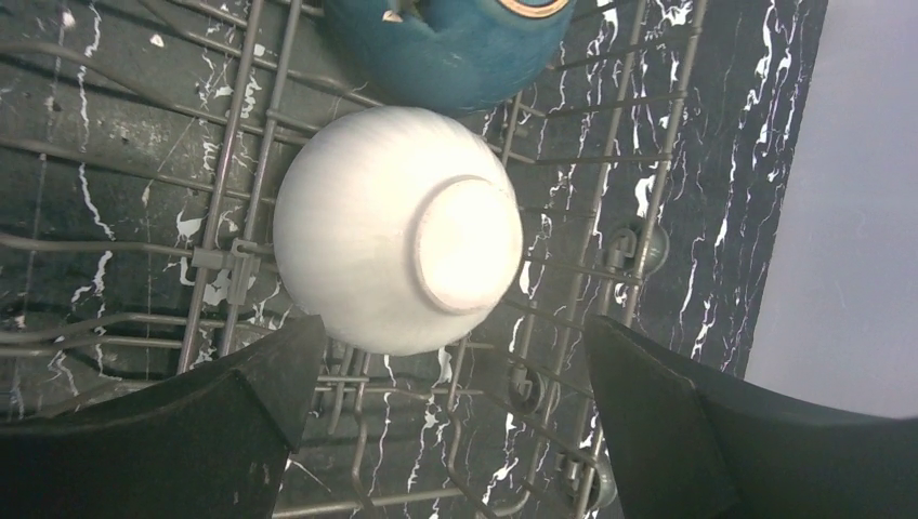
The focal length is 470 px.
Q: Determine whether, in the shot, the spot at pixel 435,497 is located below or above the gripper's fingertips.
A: Below
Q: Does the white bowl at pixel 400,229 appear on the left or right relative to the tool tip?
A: Left
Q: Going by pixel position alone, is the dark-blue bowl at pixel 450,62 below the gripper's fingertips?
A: No
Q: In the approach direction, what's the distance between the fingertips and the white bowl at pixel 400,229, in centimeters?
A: 3.9 centimeters
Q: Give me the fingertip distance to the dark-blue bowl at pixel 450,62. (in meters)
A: 0.112 meters
